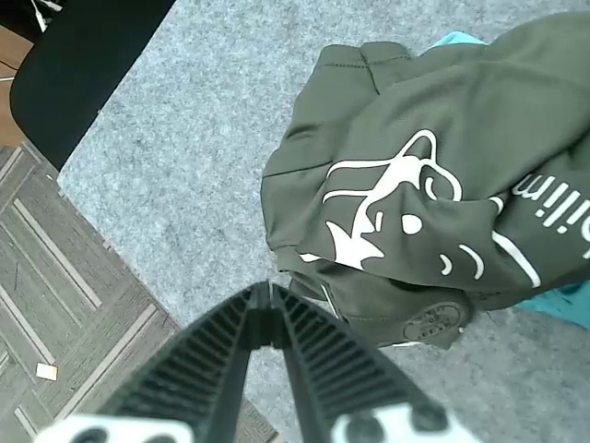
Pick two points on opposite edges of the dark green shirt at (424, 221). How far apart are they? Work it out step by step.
Real size: about 16.4 cm
Edges: (424, 53), (424, 342)
Size in pixels = 342 - 53 = 289 px
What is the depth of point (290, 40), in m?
0.31
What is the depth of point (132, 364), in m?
1.14
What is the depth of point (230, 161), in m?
0.32
